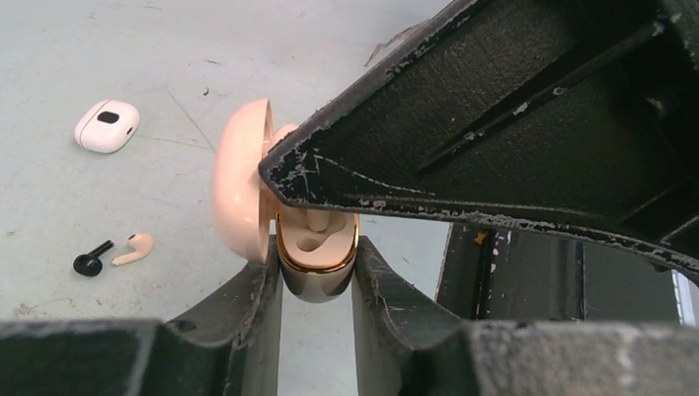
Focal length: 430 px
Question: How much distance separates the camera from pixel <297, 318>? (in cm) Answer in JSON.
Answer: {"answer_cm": 28.4}

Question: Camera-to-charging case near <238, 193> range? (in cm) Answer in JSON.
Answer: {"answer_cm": 10.1}

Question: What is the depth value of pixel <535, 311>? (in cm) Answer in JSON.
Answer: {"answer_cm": 28.8}

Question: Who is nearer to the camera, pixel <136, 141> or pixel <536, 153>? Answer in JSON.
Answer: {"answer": "pixel <536, 153>"}

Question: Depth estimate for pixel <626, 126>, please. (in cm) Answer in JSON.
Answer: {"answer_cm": 8.9}

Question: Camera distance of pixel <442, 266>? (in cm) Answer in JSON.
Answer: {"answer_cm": 31.0}

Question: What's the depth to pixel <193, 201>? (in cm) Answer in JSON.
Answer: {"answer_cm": 33.4}

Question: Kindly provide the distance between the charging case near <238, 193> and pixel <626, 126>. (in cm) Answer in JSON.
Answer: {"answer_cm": 8.5}

